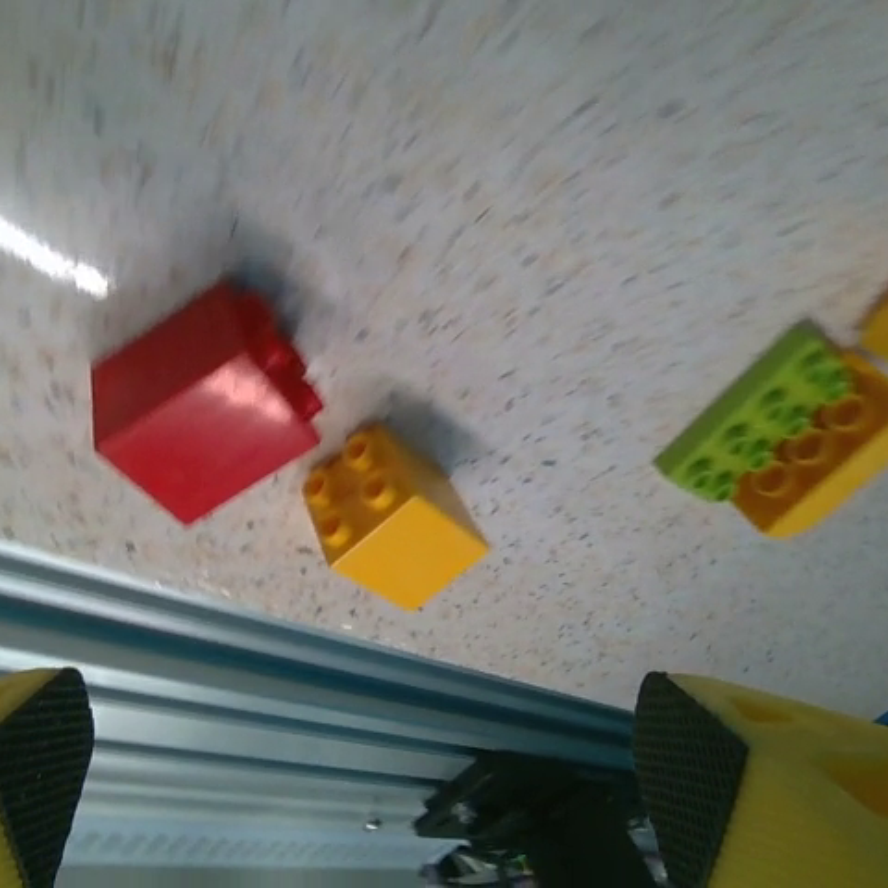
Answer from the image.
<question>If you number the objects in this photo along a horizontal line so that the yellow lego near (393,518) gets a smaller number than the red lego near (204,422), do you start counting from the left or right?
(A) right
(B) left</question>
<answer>A</answer>
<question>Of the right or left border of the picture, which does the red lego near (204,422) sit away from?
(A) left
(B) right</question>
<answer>B</answer>
